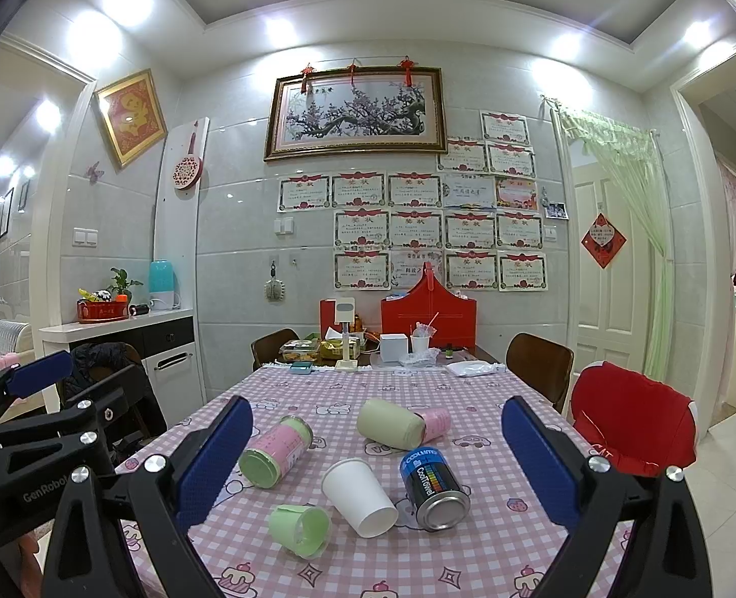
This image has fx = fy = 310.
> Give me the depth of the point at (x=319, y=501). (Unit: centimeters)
That's 36.1cm.
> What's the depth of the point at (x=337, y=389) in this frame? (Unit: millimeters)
I'd say 829mm.
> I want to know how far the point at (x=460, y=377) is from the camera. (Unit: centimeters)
The depth is 89.8cm.
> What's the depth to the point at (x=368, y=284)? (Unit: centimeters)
About 154.6cm from the camera.
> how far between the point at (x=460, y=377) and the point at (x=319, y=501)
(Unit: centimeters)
Around 64.2cm, point to point.
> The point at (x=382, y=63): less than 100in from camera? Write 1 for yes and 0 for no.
1
